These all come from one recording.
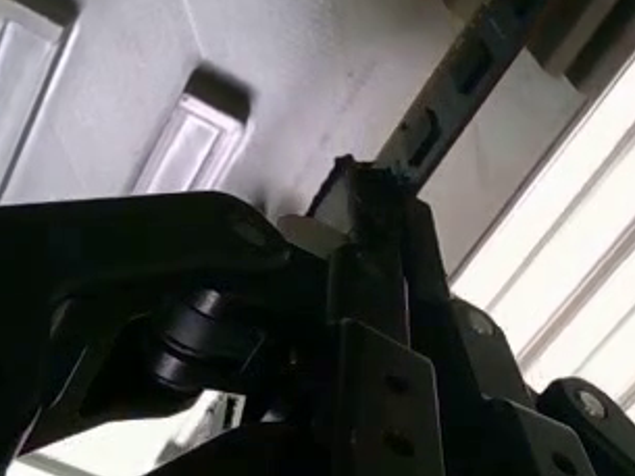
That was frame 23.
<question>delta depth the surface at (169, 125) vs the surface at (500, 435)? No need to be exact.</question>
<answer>11 cm.</answer>
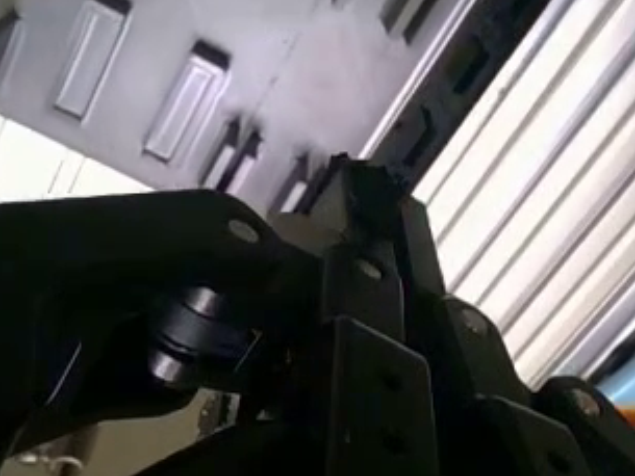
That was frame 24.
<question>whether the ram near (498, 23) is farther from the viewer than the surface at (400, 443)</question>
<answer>Yes.</answer>
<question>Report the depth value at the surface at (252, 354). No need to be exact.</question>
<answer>11 cm.</answer>
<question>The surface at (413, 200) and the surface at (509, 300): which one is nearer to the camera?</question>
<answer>The surface at (413, 200).</answer>
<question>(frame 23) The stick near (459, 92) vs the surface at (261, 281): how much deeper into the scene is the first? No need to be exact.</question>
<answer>4 cm.</answer>
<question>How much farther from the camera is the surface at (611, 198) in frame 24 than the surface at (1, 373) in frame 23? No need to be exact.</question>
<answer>33 cm.</answer>
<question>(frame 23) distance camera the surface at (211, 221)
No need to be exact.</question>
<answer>11 cm.</answer>
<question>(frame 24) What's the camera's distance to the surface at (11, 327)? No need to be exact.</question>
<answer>8 cm.</answer>
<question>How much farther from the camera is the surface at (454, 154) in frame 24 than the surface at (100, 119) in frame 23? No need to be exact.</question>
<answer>18 cm.</answer>
